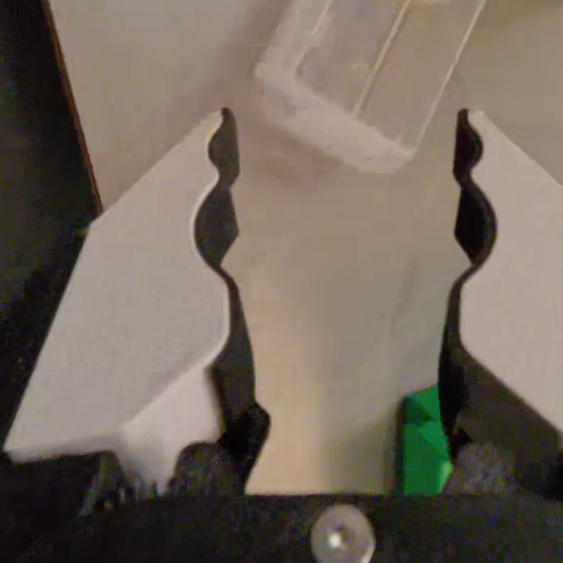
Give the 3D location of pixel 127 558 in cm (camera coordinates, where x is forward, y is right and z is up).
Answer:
(5.6, -1.3, -2.3)

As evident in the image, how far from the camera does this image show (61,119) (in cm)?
19.8

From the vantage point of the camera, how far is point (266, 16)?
0.185 meters

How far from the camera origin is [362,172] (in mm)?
224

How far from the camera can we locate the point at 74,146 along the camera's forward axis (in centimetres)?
20.4

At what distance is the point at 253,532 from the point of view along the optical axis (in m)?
0.057

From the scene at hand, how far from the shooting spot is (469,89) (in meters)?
0.231

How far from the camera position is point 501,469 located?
6.2 cm

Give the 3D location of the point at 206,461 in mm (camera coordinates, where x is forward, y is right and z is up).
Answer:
(65, -7, -18)

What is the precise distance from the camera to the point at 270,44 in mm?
189

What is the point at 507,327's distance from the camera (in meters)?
0.075
